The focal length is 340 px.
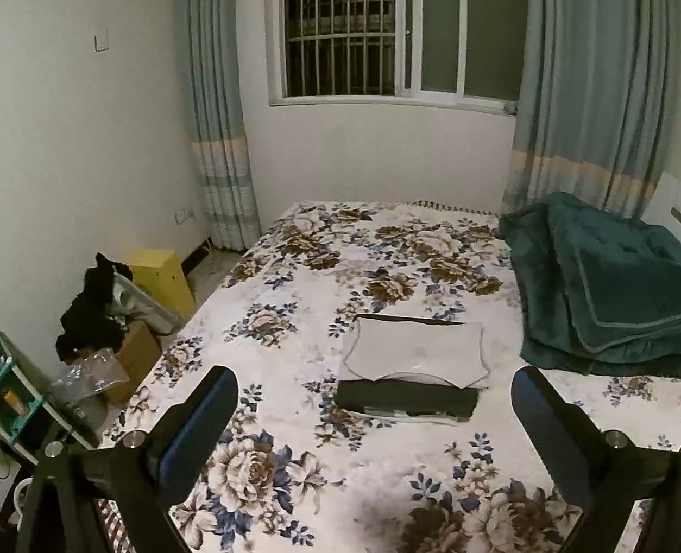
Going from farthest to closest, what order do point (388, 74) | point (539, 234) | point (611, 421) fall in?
point (388, 74) → point (539, 234) → point (611, 421)

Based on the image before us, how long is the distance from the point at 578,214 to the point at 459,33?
1149 mm

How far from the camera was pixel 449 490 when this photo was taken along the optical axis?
60.0cm

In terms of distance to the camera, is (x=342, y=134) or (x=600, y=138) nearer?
(x=600, y=138)

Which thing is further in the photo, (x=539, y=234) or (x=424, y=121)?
(x=424, y=121)

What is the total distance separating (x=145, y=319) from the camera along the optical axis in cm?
151.6

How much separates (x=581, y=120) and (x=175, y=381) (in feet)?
6.732

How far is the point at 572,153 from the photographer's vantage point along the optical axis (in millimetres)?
1343

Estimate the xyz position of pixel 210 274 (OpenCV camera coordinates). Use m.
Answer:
(-0.900, -0.012, 2.200)

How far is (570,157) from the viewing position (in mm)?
1362

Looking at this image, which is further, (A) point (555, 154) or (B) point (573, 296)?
(A) point (555, 154)

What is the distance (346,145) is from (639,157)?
1.715 m

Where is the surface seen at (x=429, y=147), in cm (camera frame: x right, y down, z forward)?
(48.3, -71.6, 170.3)

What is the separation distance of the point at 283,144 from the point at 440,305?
1474 millimetres

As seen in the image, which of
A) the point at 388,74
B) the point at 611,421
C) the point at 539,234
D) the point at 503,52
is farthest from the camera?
the point at 388,74

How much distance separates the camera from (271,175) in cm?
211.6

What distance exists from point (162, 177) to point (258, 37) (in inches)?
41.16

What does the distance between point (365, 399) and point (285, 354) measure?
0.324m

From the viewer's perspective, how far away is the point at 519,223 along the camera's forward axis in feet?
4.016

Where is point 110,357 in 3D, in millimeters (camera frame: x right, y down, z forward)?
(-1062, 370, 1234)

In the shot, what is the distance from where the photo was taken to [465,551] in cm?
47.6

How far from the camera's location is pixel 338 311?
1089 millimetres

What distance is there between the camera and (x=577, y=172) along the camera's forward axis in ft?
4.517
